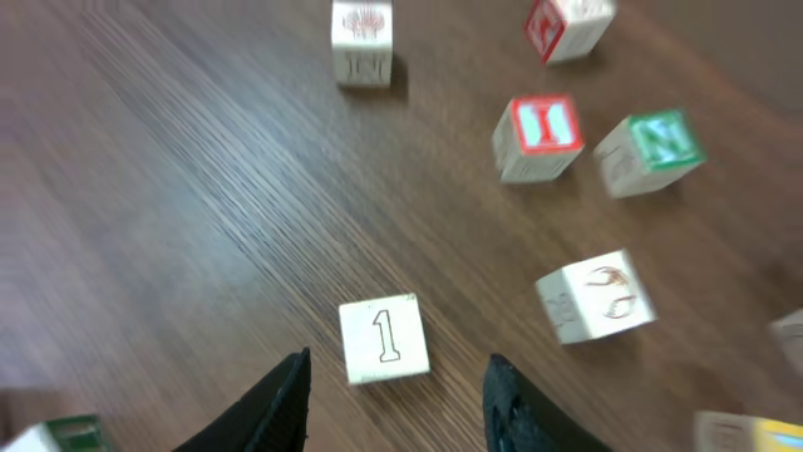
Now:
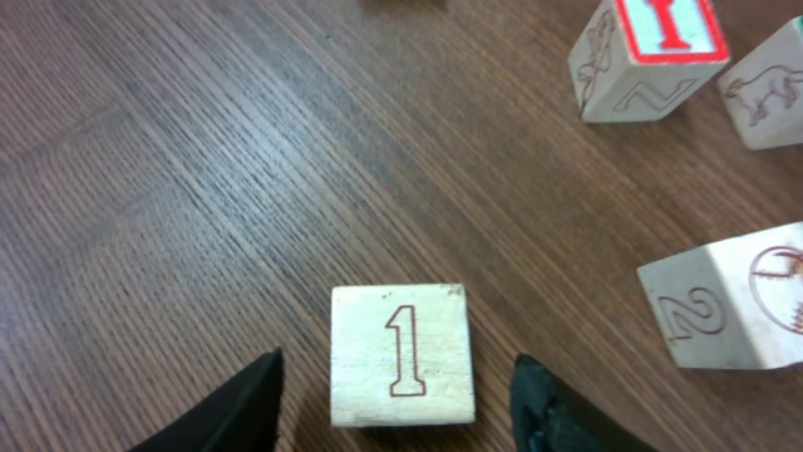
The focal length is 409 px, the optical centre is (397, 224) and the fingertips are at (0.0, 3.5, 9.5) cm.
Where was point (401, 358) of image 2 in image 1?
[384, 340]
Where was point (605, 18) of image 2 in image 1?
[508, 120]
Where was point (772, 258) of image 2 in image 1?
[599, 274]
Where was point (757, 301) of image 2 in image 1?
[589, 300]
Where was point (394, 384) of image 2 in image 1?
[382, 355]
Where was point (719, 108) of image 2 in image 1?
[594, 170]
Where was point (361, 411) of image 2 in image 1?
[365, 373]
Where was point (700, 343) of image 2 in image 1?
[567, 327]
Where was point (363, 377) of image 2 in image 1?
[363, 353]
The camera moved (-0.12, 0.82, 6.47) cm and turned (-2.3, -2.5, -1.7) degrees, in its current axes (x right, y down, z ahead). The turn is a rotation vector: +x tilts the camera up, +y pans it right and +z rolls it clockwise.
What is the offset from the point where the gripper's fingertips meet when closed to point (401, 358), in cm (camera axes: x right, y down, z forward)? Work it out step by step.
Match in image 1: (384, 340)
Lens distortion: small
Without the rotation = (384, 340) rotated by (2.3, 2.5, 1.7) degrees = (399, 322)
Shift in y = 322 − 358 = -36 px
Pixels from centre = 322 − 224 = 98 px
Depth = (focal length × move down − pixels from centre × move ahead) / shift = (409 × 0.82 − 98 × 6.47) / (-36) = (335.38 − 634.06) / (-36) = -298.68 / (-36) = 8.3 cm
Right of the camera = (x − centre x) × depth / focal length = (401 − 397) × 8.3 / 409 = 0.1 cm
Down from the camera = (y − centre y) × depth / focal length = (358 − 224) × 8.3 / 409 = 2.7 cm
Offset = (right, down, depth) − fingertips = (0.1, 2.7, 8.3) − (0.0, 3.5, 9.5) = (0.1, -0.8, -1.2) cm
Between the fingers? maybe
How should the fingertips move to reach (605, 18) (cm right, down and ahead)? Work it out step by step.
Match in image 1: (508, 120)
Lens distortion: small
Without the rotation = (508, 120) rotated by (2.3, 2.5, 1.7) degrees = (532, 105)
Shift in y = 105 − 18 = 87 px
Pixels from centre = 105 − 224 = -119 px
Depth = (focal length × move down − pixels from centre × move ahead) / shift = (409 × 0.82 − (-119) × 6.47) / 87 = (335.38 − (-769.93)) / 87 = 1105.31 / 87 = 12.7 cm
Right of the camera = (x − centre x) × depth / focal length = (605 − 397) × 12.7 / 409 = 6.5 cm
Down from the camera = (y − centre y) × depth / focal length = (18 − 224) × 12.7 / 409 = -6.4 cm
Offset = (right, down, depth) − fingertips = (6.5, -6.4, 12.7) − (0.0, 3.5, 9.5) = (6.5, -9.9, 3.2) cm
Between the fingers? no
